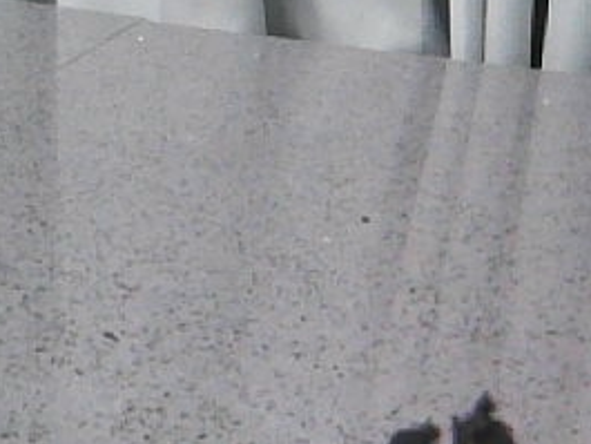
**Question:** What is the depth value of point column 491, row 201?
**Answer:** around 44.8 centimetres

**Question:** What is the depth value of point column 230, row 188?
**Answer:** around 45.2 centimetres

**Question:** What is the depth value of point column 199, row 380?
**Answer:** around 31.7 centimetres

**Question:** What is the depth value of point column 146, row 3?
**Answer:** around 68.6 centimetres

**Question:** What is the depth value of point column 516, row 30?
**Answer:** around 66.4 centimetres

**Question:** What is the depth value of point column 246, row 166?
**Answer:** around 47.5 centimetres

